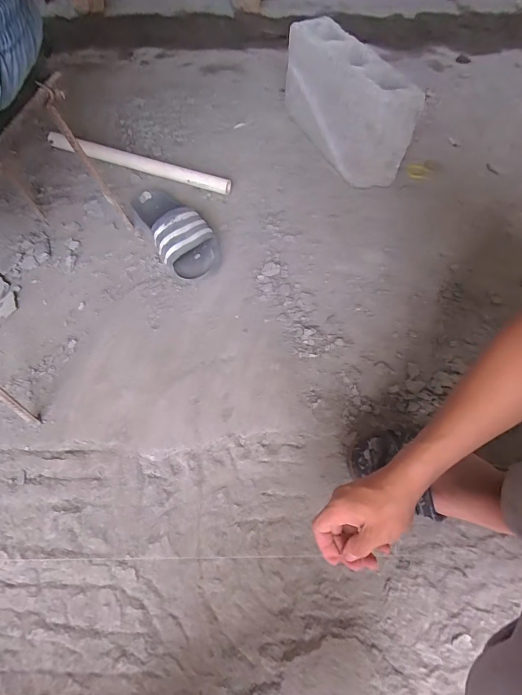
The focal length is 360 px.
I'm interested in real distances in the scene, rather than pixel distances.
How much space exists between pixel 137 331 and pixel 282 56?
1062 mm

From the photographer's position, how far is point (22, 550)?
450 millimetres

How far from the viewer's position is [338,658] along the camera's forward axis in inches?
16.00

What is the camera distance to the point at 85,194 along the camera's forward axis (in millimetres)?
770

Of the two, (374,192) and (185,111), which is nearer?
(374,192)

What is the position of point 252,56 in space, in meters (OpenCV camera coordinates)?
(-0.026, -0.905, 1.103)

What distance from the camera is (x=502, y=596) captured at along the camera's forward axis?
44.3cm

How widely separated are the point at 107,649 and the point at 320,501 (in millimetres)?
303

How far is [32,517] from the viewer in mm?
470

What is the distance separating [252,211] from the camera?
77.7 centimetres

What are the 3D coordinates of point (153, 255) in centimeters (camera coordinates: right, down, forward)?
(-21.1, -18.1, 69.5)

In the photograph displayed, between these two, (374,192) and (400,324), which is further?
(374,192)

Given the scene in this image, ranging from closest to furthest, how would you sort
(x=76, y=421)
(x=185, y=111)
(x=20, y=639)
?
(x=20, y=639) → (x=76, y=421) → (x=185, y=111)

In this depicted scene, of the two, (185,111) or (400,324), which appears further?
(185,111)

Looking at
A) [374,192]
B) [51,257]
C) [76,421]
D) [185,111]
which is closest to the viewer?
[76,421]

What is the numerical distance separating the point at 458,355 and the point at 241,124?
78.2 cm

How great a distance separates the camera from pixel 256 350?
0.606 meters

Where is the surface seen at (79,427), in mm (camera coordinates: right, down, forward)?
(-269, 118, 527)

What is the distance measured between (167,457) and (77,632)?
215 mm

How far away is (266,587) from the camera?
1.444 feet

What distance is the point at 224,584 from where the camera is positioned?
0.440 metres

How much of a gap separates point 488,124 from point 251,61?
71.3 centimetres

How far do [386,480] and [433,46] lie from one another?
4.898 feet
